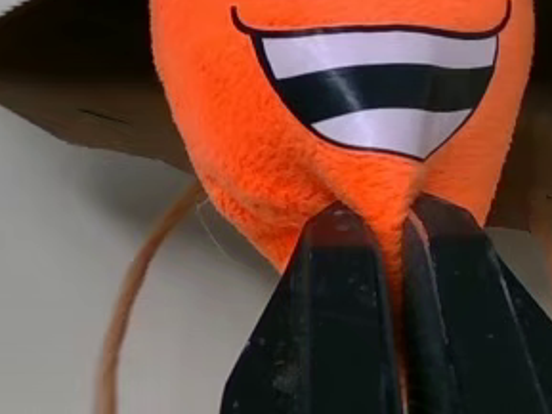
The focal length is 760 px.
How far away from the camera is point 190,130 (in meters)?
0.114

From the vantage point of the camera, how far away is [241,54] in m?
0.106

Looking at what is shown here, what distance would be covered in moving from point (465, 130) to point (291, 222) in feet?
0.093

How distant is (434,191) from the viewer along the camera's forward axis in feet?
0.341

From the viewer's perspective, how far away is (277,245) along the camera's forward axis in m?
0.113

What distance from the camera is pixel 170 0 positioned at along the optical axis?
0.114 meters

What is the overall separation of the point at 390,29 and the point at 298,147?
0.068ft

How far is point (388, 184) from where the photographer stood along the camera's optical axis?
9.7 cm

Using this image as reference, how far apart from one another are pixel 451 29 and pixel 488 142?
0.73 inches

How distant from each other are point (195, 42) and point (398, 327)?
54 mm

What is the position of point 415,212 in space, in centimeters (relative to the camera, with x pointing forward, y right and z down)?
(9.4, 1.8, 0.1)

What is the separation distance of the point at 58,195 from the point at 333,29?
0.147 m

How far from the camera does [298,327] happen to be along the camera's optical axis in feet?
0.231

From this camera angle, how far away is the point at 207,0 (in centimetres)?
11.0

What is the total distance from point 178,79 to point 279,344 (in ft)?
0.182

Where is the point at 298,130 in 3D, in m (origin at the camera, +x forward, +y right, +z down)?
(0.101, 0.003, -0.010)

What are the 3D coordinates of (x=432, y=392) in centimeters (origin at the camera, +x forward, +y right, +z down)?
(6.8, 1.4, 1.6)

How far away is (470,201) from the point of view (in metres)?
0.112
